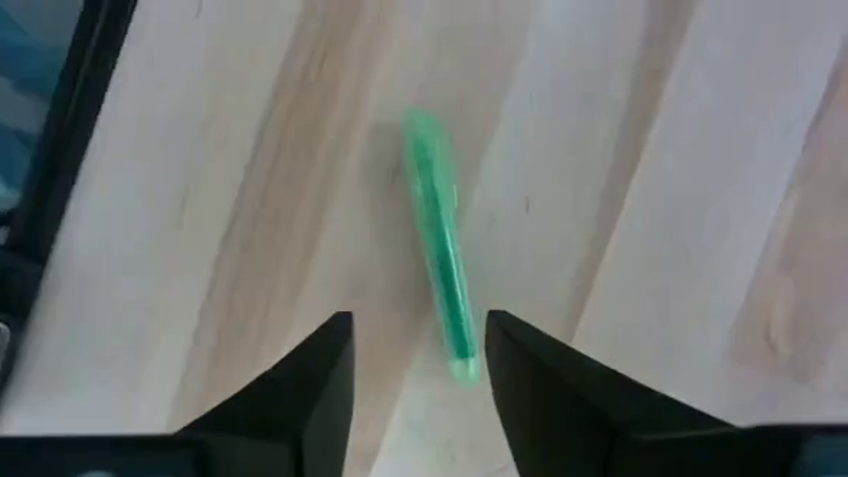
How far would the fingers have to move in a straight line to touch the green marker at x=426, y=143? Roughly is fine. roughly 7 centimeters
